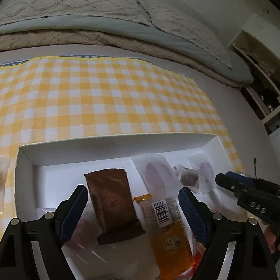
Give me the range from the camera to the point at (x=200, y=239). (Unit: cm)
Close to 6.3 cm.

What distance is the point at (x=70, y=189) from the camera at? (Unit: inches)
Looks like 5.9 in.

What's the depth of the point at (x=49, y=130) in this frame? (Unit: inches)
5.7 in.

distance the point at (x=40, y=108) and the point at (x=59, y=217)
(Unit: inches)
I'd say 6.2 in.

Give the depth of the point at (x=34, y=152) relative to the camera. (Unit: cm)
Estimated at 12.7 cm.

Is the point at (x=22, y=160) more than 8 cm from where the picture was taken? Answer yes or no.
Yes.

